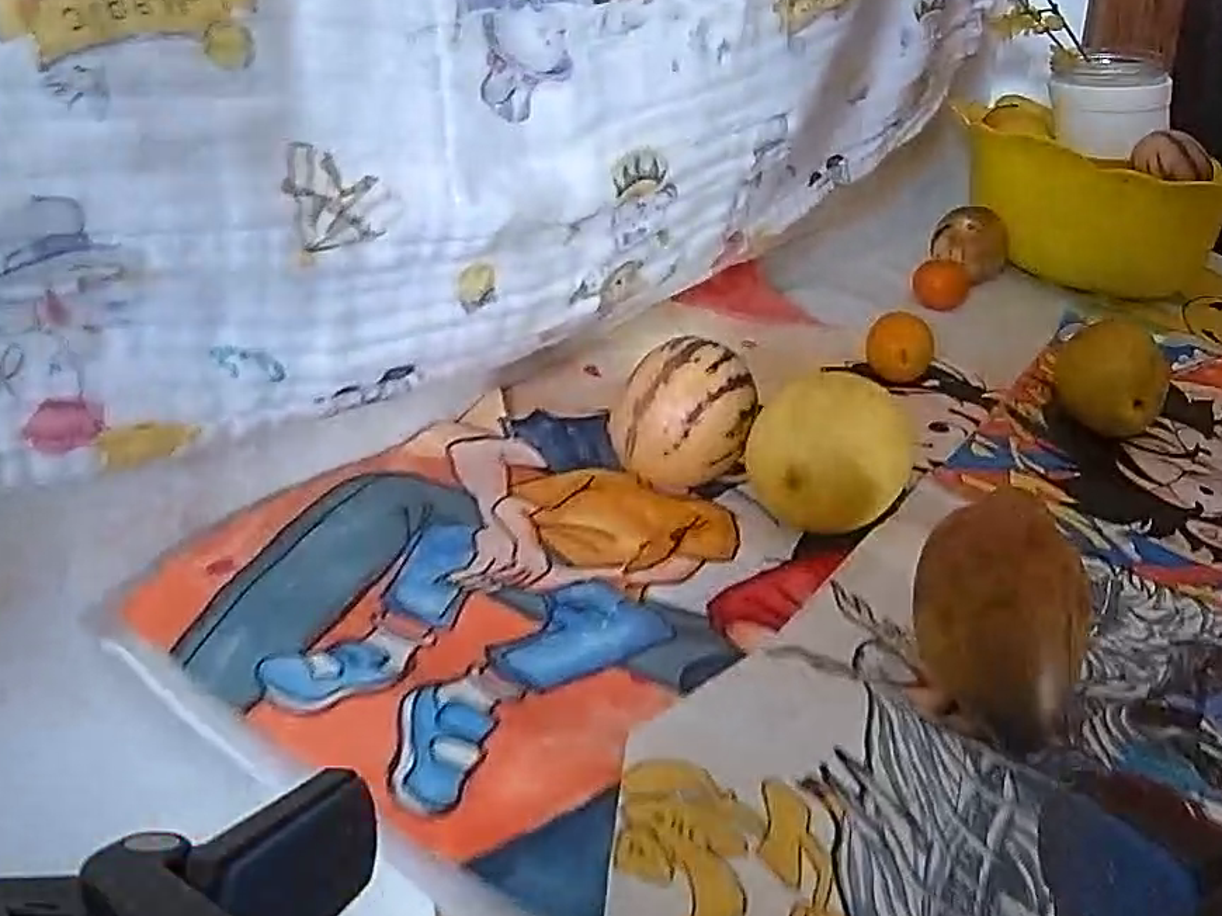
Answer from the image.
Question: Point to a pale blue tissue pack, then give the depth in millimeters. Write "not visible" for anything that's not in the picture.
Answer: not visible

